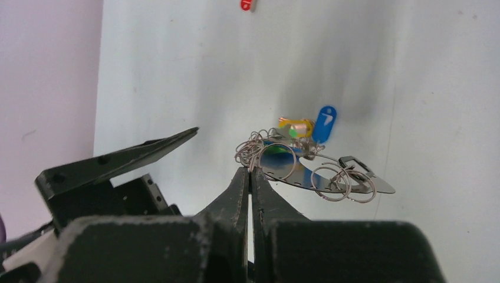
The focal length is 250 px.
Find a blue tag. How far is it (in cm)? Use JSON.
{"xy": [327, 116], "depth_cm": 31.2}
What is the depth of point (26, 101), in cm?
58.7
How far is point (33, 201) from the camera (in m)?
0.639
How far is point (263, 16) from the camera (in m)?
0.363
